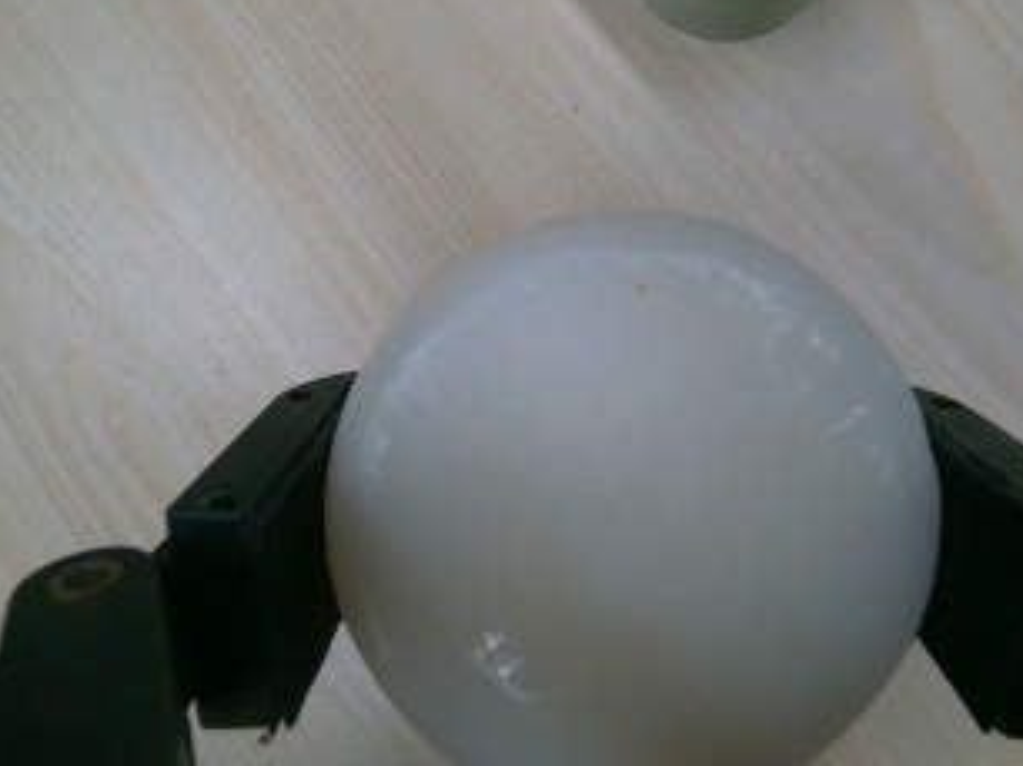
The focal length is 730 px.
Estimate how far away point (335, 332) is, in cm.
15.5
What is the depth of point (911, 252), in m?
0.15
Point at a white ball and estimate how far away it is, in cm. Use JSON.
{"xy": [633, 490], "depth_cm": 7.0}
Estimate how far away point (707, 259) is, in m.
0.07
